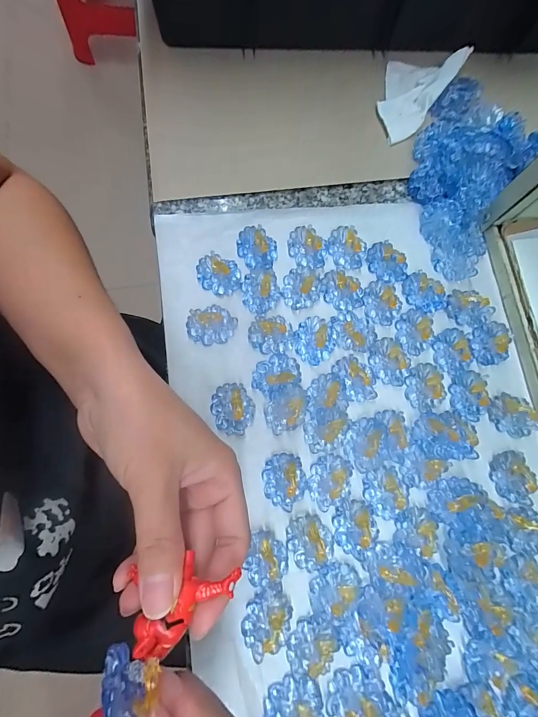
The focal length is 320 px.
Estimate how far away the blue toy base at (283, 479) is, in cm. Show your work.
Endpoints: (284, 452), (284, 511)
Real size ≈ 4.1 cm
Size in pixels = 511 - 452 = 59 px
Depth = focal length * real size / size in pixels = 320 * 4.1 / 59 = 22.2 cm
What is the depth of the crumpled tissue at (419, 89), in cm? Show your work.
Endpoints: (461, 48), (394, 144)
Real size ≈ 10.5 cm
Size in pixels = sqrt((461 - 394)^2 + (144 - 48)^2) = 117 px
Depth = focal length * real size / size in pixels = 320 * 10.5 / 117 = 28.7 cm
